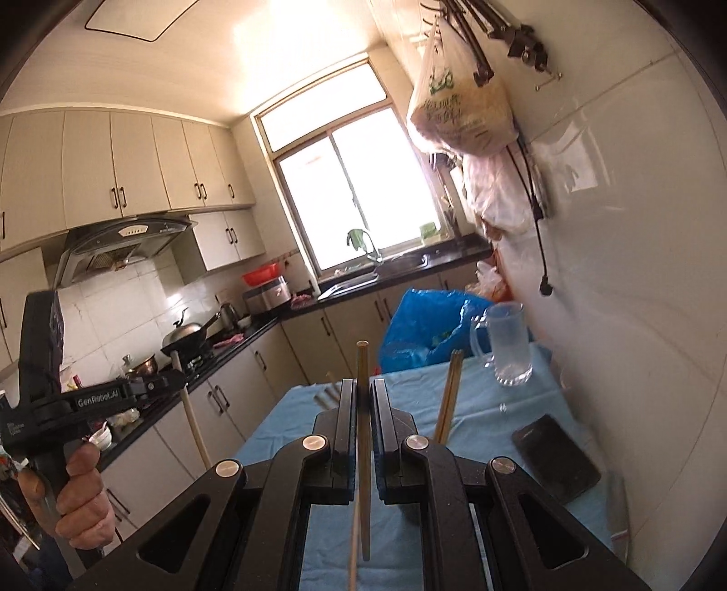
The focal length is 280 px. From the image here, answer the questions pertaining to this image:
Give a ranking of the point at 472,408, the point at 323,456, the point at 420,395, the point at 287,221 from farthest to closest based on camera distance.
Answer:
the point at 287,221, the point at 420,395, the point at 472,408, the point at 323,456

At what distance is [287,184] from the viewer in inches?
86.99

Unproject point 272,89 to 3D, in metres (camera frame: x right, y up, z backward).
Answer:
(-0.739, 1.930, -1.729)

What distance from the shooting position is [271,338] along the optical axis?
5.816 ft

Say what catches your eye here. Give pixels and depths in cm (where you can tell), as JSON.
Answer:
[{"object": "upright chopstick", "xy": [362, 359]}, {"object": "glass mug", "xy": [505, 346]}, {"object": "black phone", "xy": [559, 455], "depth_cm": 27.9}]

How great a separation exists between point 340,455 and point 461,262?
1.535 m

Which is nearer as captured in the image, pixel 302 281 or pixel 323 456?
pixel 323 456

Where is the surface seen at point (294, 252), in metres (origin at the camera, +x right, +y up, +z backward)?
(-0.541, 0.527, -2.283)

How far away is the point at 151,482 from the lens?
729 millimetres

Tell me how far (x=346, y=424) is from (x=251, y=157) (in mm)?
2623

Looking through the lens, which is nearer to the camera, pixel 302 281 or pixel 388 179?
pixel 388 179

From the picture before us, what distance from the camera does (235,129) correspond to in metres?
2.005

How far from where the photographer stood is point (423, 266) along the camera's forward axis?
1.584 meters

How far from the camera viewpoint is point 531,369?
0.484 metres

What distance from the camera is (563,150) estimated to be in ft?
1.019

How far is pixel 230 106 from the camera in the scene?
1.690 meters

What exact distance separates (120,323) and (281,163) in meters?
1.841

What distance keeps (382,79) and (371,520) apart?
100.00 inches
